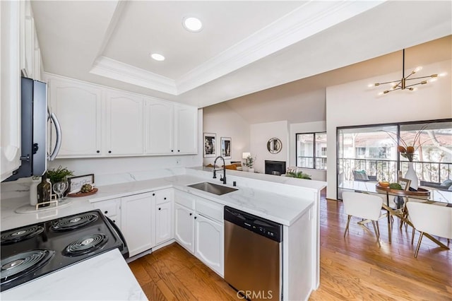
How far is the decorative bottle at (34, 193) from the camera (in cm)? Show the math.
Edges: (36, 176), (31, 205)
Real span ≈ 29.0 cm
Span in the image = √((36 - 31)² + (205 - 176)²) = 29 px
Focal length ≈ 170 px
Distance = focal length · real span / span in the image = 170 · 29.0 / 29 = 170.0 cm
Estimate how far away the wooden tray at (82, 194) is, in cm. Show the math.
Edges: (68, 196), (98, 189)
Real span ≈ 36.6 cm
Span in the image = √((98 - 68)² + (196 - 189)²) = 31 px
Distance = focal length · real span / span in the image = 170 · 36.6 / 31 = 200.7 cm
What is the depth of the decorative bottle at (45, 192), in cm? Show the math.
Edges: (44, 173), (44, 206)
Real span ≈ 33.3 cm
Span in the image = 206 - 173 = 33 px
Distance = focal length · real span / span in the image = 170 · 33.3 / 33 = 171.5 cm
